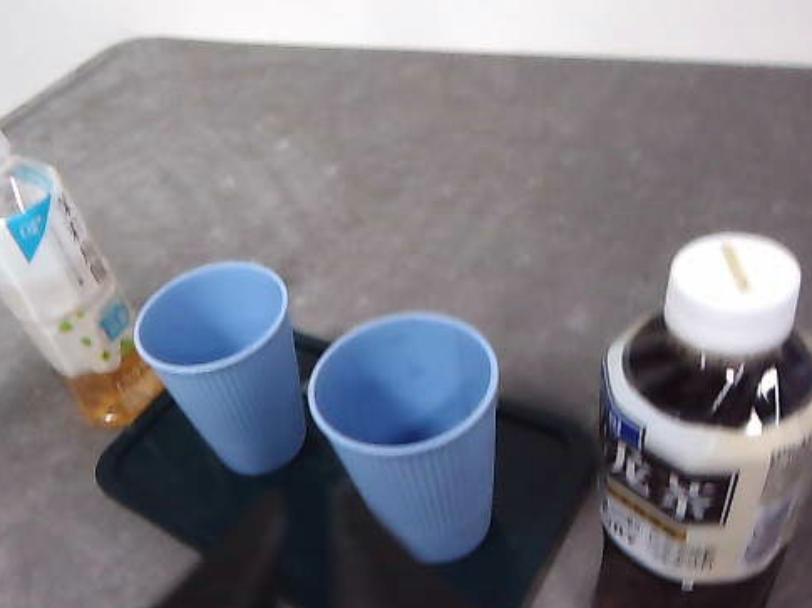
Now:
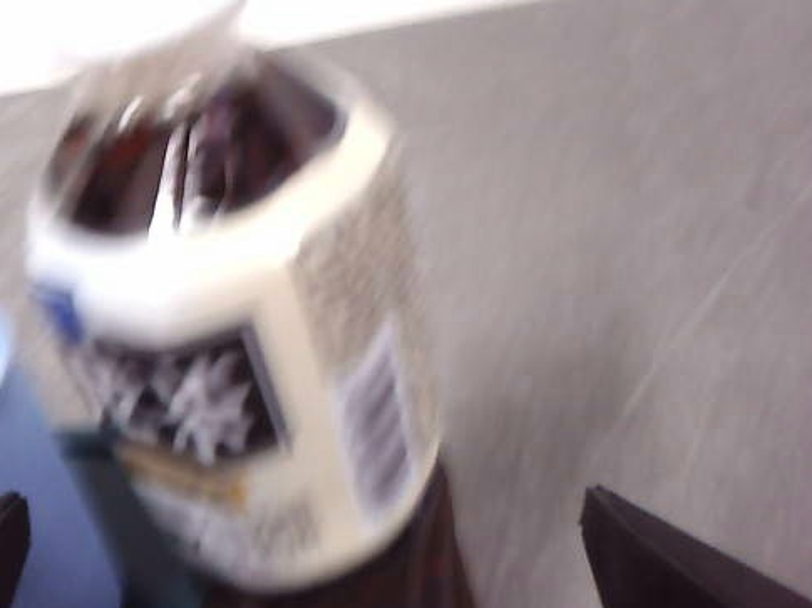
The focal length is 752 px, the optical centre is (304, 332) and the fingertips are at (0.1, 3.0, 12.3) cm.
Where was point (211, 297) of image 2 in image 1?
[723, 460]
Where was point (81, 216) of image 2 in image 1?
[657, 397]
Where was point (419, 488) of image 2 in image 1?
[774, 555]
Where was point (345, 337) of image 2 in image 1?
[782, 488]
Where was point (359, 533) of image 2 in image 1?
[736, 570]
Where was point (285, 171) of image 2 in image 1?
[782, 412]
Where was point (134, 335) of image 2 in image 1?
[673, 462]
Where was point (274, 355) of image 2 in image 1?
[741, 490]
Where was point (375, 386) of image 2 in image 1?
[782, 507]
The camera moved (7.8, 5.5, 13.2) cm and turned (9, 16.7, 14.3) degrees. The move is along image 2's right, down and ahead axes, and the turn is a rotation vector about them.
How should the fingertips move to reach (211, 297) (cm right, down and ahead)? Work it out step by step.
Same point in image 1: (723, 460)
Lens distortion: small
Without the rotation = (723, 460) rotated by (-9, -16.7, -14.3) degrees = (509, 489)
Shift in x = 509 - 211 = 298 px
Pixels from centre = 509 - 304 = 205 px
Depth = (focal length * move right - pixels from centre * move ahead) / shift = (752 * 7.8 - 205 * 13.2) / 298 = (5865.6 - 2706) / 298 = 3159.6 / 298 = 10.6 cm
Right of the camera = (x - centre x) * depth / focal length = (211 - 304) * 10.6 / 752 = -1.3 cm
Down from the camera = (y - centre y) * depth / focal length = (297 - 332) * 10.6 / 752 = -0.5 cm
Offset = (right, down, depth) - fingertips = (-1.3, -0.5, 10.6) - (0.1, 3.0, 12.3) = (-1.4, -3.5, -1.7) cm
Between the fingers? no
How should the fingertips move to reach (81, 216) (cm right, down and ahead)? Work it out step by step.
Same point in image 1: (657, 397)
Lens distortion: small
Without the rotation = (657, 397) rotated by (-9, -16.7, -14.3) degrees = (440, 449)
Shift in x = 440 - 81 = 359 px
Pixels from centre = 440 - 304 = 136 px
Depth = (focal length * move right - pixels from centre * move ahead) / shift = (752 * 7.8 - 136 * 13.2) / 359 = (5865.6 - 1795.2) / 359 = 4070.4 / 359 = 11.3 cm
Right of the camera = (x - centre x) * depth / focal length = (81 - 304) * 11.3 / 752 = -3.4 cm
Down from the camera = (y - centre y) * depth / focal length = (216 - 332) * 11.3 / 752 = -1.7 cm
Offset = (right, down, depth) - fingertips = (-3.4, -1.7, 11.3) - (0.1, 3.0, 12.3) = (-3.5, -4.7, -1.0) cm
Between the fingers? no
